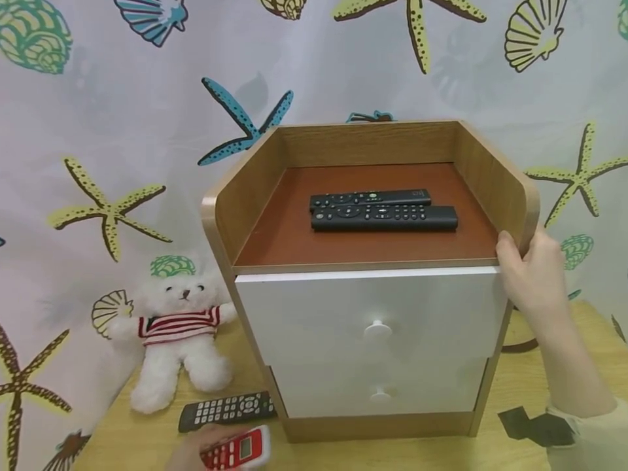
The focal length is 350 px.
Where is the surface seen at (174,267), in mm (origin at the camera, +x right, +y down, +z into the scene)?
(-287, 73, 801)

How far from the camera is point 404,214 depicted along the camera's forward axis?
37.5cm

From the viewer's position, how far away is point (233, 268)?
356 mm

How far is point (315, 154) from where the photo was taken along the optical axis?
0.562 metres

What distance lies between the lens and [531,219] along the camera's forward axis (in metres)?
0.289

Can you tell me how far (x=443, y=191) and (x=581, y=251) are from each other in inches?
17.54

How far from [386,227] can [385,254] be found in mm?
40

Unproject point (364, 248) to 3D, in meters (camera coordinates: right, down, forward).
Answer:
(0.053, 0.014, 0.362)

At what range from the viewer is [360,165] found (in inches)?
21.91

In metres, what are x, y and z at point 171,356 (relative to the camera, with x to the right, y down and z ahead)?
(-0.260, 0.250, 0.715)

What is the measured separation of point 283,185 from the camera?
0.523 meters

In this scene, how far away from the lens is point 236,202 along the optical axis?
1.231ft

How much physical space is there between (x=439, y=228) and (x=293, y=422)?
15.42 inches

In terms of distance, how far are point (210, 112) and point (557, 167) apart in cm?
59.3

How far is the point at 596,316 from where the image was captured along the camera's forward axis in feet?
2.159

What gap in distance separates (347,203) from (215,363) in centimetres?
48.1

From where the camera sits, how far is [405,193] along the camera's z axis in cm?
42.4

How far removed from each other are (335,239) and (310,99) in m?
0.290
